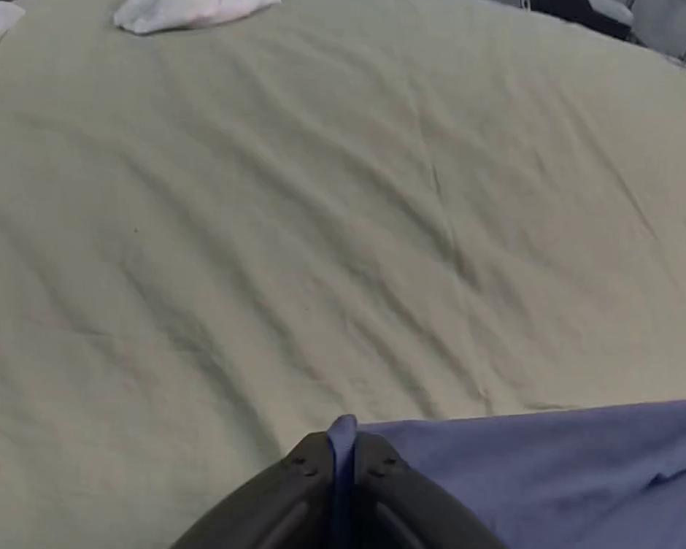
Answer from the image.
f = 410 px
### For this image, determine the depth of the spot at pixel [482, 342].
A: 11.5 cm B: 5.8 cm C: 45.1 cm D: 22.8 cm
D: 22.8 cm

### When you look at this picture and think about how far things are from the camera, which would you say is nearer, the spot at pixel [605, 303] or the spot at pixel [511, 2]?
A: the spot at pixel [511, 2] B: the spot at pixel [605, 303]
B: the spot at pixel [605, 303]

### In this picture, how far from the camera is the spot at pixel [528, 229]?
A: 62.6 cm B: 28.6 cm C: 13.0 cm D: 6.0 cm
B: 28.6 cm

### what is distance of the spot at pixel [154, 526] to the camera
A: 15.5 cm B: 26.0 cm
A: 15.5 cm

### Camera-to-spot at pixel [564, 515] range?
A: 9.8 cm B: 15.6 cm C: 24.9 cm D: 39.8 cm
B: 15.6 cm

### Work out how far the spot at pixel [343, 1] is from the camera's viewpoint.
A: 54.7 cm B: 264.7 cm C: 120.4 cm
A: 54.7 cm

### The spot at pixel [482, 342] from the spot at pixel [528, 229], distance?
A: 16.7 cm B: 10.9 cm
B: 10.9 cm

